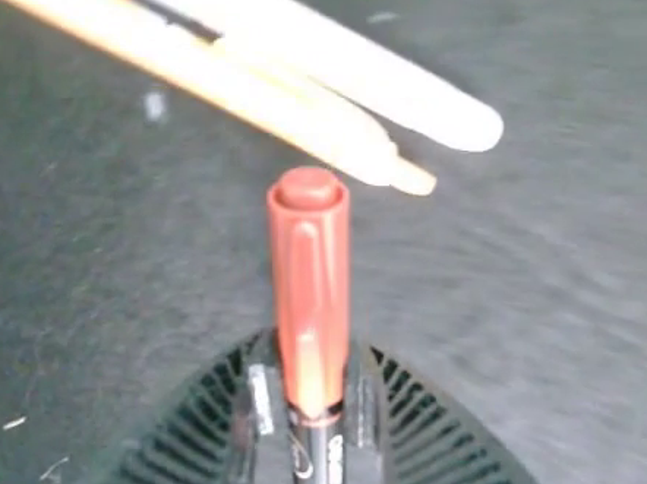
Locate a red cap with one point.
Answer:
[308,268]

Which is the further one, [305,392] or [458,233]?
[458,233]

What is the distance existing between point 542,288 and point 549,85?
0.059 m

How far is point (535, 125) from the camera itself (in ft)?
0.612

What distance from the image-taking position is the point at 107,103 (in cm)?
18.1

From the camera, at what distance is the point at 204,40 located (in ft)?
0.576

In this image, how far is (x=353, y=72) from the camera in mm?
179

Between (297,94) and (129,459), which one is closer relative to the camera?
(129,459)

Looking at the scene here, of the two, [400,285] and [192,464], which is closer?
[192,464]

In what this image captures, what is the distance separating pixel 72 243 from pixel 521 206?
5.07 inches

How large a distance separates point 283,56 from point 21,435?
0.137 m

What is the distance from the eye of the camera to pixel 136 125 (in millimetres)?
183

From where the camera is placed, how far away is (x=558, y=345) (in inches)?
7.97

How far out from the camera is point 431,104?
0.184 m

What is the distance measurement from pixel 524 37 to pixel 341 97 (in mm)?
52

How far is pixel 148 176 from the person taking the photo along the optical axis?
186mm

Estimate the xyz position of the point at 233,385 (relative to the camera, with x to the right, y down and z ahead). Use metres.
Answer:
(-0.016, 0.025, 0.116)

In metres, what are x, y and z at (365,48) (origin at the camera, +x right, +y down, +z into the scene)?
(0.011, -0.052, 0.179)
